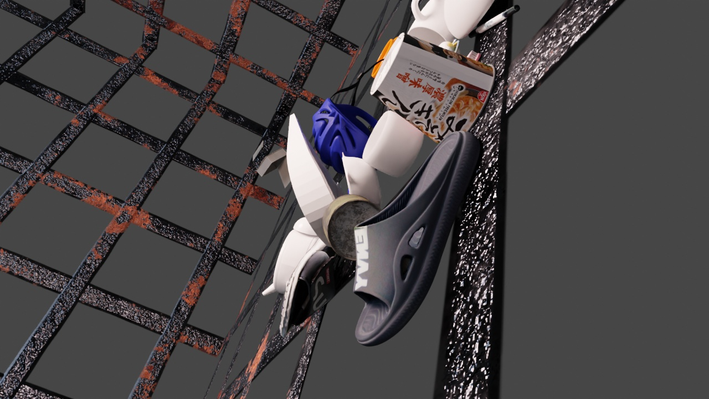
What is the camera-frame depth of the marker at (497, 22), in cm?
72.1
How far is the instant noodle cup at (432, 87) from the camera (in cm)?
65.7
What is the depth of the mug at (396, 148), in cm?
82.4
